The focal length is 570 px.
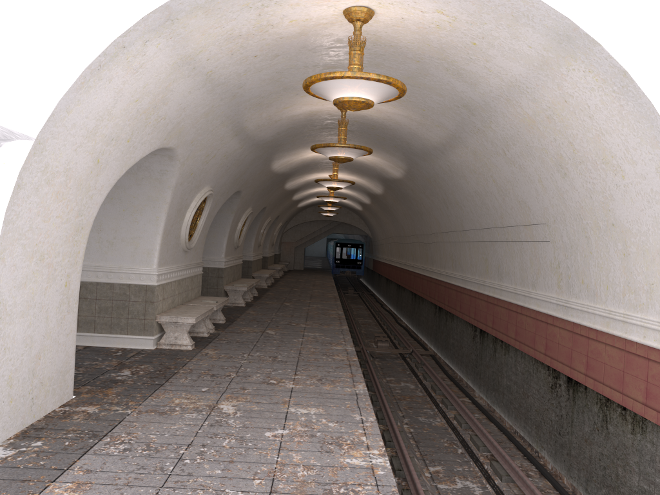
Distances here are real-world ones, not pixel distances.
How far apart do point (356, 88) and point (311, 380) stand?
3.78m

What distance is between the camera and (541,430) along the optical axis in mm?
7989

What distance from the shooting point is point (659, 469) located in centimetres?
523

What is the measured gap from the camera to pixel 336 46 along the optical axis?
21.3 feet

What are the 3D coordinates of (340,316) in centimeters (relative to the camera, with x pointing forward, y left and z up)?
(1380, -26, -167)

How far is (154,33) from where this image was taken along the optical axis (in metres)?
4.66

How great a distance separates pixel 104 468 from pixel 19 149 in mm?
4133

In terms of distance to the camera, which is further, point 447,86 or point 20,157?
point 447,86

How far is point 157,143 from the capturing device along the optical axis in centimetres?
668

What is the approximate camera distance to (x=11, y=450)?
14.7ft

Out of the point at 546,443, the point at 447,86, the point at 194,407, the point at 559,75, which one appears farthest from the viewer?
the point at 546,443

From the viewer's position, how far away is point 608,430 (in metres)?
6.17

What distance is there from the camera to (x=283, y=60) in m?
6.73

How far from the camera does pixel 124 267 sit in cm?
866

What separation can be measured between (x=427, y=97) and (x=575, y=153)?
245 cm

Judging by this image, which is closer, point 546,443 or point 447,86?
point 447,86

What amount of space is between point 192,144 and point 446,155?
4.42 meters

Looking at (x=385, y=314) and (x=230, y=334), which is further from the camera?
(x=385, y=314)

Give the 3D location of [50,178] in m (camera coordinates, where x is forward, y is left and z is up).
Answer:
(4.82, 2.36, 0.58)

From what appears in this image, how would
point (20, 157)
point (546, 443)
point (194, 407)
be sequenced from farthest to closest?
point (546, 443) > point (20, 157) > point (194, 407)

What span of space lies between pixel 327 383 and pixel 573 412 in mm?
3042

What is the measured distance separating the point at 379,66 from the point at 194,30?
2808mm

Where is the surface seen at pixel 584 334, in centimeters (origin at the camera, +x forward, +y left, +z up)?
(663, -296, -101)
